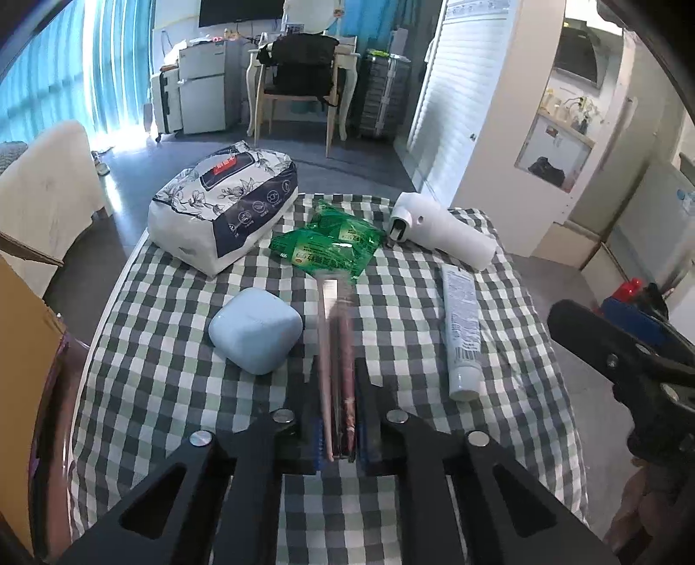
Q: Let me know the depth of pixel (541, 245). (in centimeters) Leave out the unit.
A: 109.8
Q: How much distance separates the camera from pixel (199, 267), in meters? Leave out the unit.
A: 0.173
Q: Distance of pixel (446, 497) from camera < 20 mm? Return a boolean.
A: false
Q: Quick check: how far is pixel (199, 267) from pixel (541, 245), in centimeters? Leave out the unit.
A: 152.3
